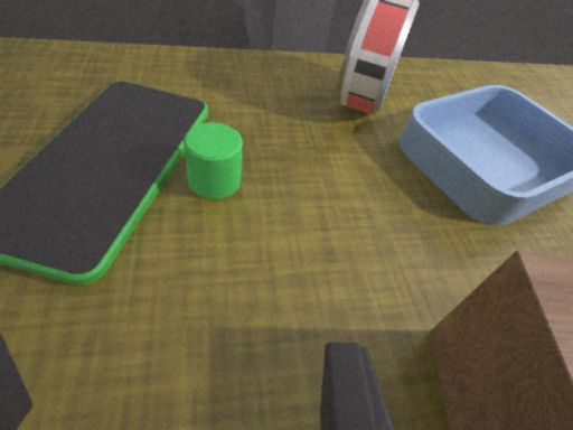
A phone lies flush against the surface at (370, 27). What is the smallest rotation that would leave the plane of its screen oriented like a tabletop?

47°

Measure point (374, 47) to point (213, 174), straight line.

13.6 centimetres

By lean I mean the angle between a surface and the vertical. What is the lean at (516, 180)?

90°

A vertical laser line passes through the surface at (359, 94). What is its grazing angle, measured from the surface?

18°

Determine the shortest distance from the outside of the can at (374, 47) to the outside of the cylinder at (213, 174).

9.3 centimetres

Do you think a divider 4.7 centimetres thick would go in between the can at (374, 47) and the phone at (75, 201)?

yes

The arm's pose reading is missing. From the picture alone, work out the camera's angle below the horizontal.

50°

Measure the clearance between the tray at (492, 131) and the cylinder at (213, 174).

12.6 centimetres

